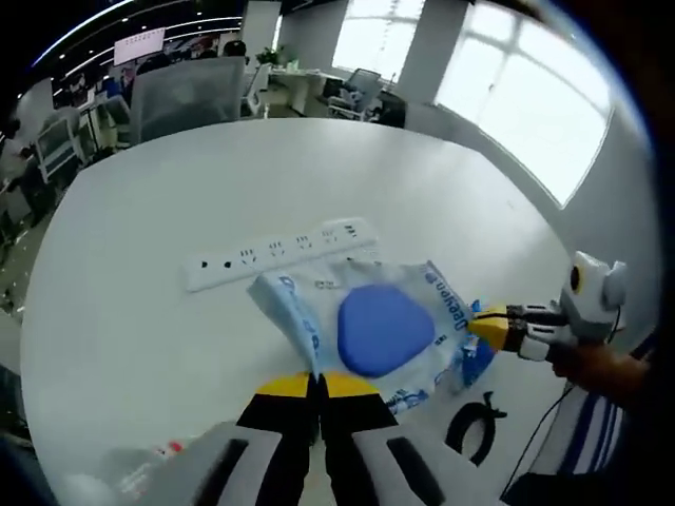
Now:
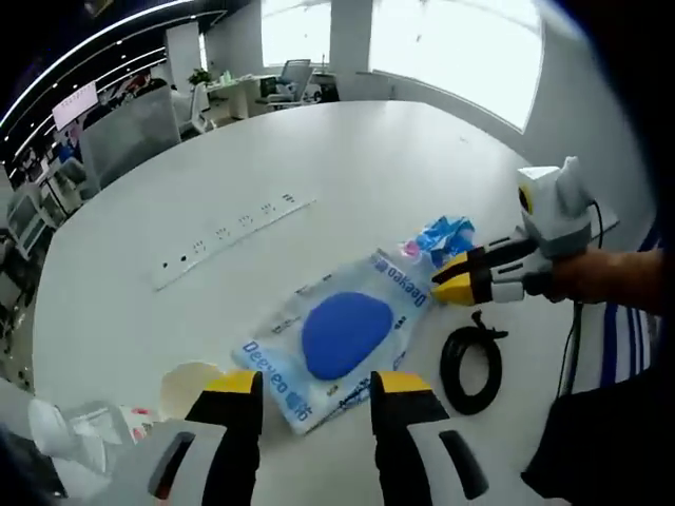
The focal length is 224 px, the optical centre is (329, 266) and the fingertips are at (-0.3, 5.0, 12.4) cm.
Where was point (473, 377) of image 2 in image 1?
[471, 444]
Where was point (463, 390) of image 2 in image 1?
[461, 452]
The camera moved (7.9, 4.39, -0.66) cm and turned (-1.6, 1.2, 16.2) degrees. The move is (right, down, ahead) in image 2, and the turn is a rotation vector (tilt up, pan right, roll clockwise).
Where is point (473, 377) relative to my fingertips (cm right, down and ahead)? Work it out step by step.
Match in image 1: (471, 444)
Lens distortion: too large to triangulate
Depth ~ 20.3 cm
Right of the camera ~ 17.3 cm
Down from the camera ~ 13.2 cm
Offset = (right, down, depth) - fingertips = (17.3, 13.2, 20.3) - (-0.3, 5.0, 12.4) = (17.6, 8.2, 7.9) cm
Between the fingers? no
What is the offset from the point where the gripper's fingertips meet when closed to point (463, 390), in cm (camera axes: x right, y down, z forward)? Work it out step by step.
Match in image 1: (461, 452)
Lens distortion: too large to triangulate
Depth ~ 19.5 cm
Right of the camera ~ 15.5 cm
Down from the camera ~ 14.3 cm
Offset = (right, down, depth) - fingertips = (15.5, 14.3, 19.5) - (-0.3, 5.0, 12.4) = (15.8, 9.3, 7.1) cm
Between the fingers? no
